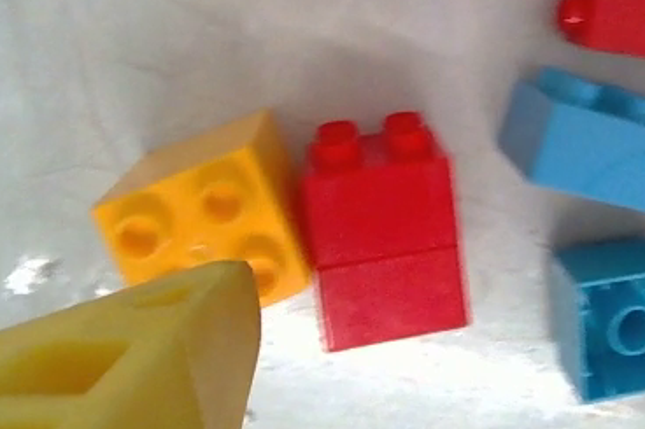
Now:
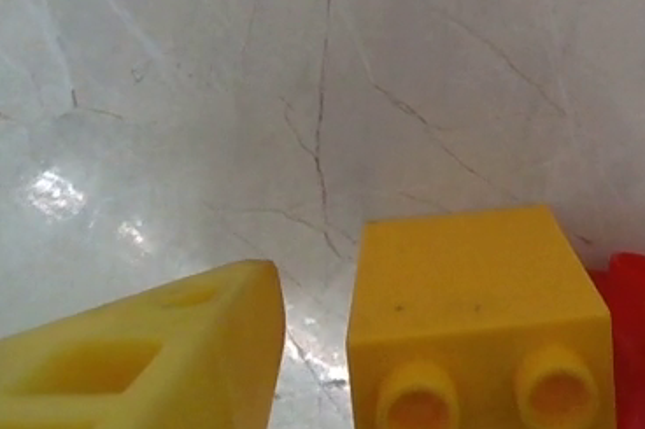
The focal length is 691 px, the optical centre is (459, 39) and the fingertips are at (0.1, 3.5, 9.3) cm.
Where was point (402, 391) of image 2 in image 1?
[125, 226]
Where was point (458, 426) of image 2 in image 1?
[169, 240]
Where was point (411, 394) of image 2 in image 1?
[133, 229]
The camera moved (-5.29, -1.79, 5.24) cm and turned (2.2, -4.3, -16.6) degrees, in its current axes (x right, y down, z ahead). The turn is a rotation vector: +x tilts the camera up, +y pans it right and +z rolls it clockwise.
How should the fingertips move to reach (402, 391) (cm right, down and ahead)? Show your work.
Same point in image 1: (125, 226)
Lens distortion: small
With the camera's turn undone = (125, 226) rotated by (-2.2, 4.3, 16.6) degrees = (142, 154)
Parallax in x = 142 - 402 = -260 px
Pixels from centre = 142 - 459 = -317 px
Depth = (focal length * move right - pixels from centre * move ahead) / parallax = (691 * (-5.29) - (-317) * 5.24) / (-260) = (-3655.39 - (-1661.08)) / (-260) = -1994.31 / (-260) = 7.7 cm
Right of the camera = (x - centre x) * depth / focal length = (402 - 459) * 7.7 / 691 = -0.6 cm
Down from the camera = (y - centre y) * depth / focal length = (391 - 39) * 7.7 / 691 = 3.9 cm
Offset = (right, down, depth) - fingertips = (-0.6, 3.9, 7.7) - (0.1, 3.5, 9.3) = (-0.7, 0.4, -1.6) cm
Would closing now pinch that exact spot? yes
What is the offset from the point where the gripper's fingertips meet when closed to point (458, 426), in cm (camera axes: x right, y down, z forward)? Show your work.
Same point in image 1: (169, 240)
Lens distortion: small
With the camera's turn undone = (169, 240) rotated by (-2.2, 4.3, 16.6) degrees = (178, 180)
Parallax in x = 178 - 458 = -280 px
Pixels from centre = 178 - 459 = -281 px
Depth = (focal length * move right - pixels from centre * move ahead) / parallax = (691 * (-5.29) - (-281) * 5.24) / (-280) = (-3655.39 - (-1472.44)) / (-280) = -2182.95 / (-280) = 7.8 cm
Right of the camera = (x - centre x) * depth / focal length = (458 - 459) * 7.8 / 691 = 0.0 cm
Down from the camera = (y - centre y) * depth / focal length = (426 - 39) * 7.8 / 691 = 4.4 cm
Offset = (right, down, depth) - fingertips = (0.0, 4.4, 7.8) - (0.1, 3.5, 9.3) = (-0.1, 0.9, -1.5) cm
Would closing now pinch that exact spot? yes
